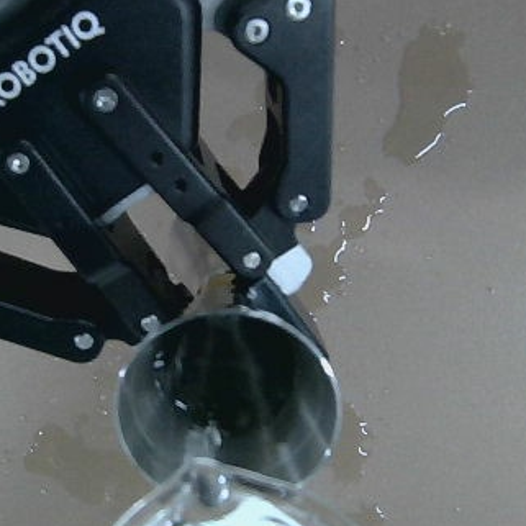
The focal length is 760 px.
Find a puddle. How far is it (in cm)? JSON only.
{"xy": [436, 87], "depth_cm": 34.4}
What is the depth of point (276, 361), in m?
0.180
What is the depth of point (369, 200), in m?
0.356
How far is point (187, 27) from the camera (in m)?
0.166
